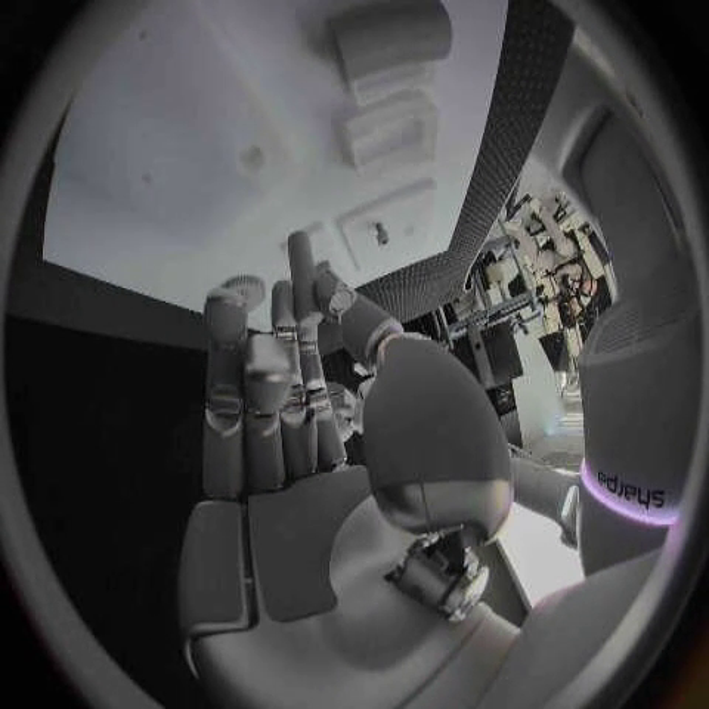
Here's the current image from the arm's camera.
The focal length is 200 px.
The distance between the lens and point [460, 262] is 15.0 inches.
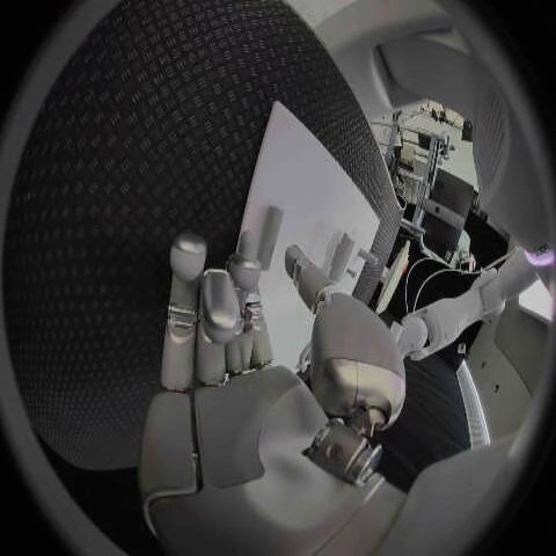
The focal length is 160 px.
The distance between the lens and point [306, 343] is 13.4 inches.
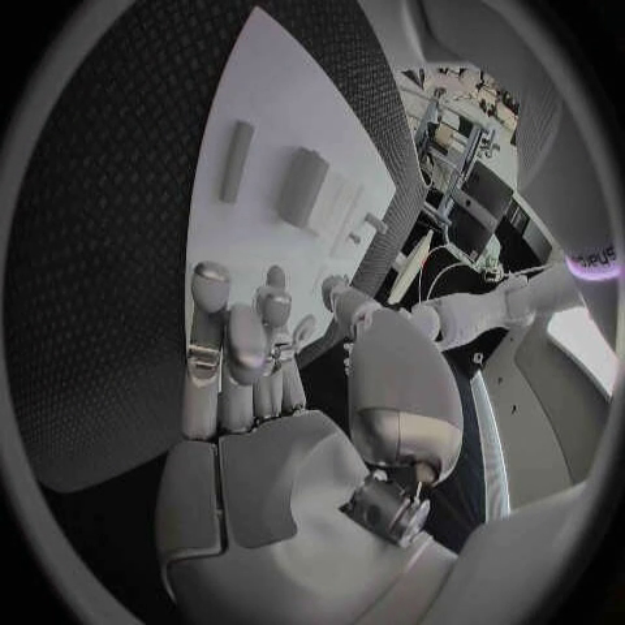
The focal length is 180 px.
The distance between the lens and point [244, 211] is 5.7 inches.
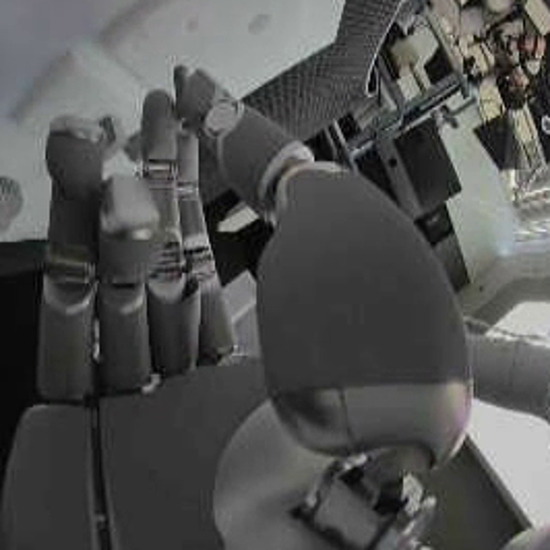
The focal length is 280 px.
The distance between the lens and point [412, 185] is 42.8 inches.
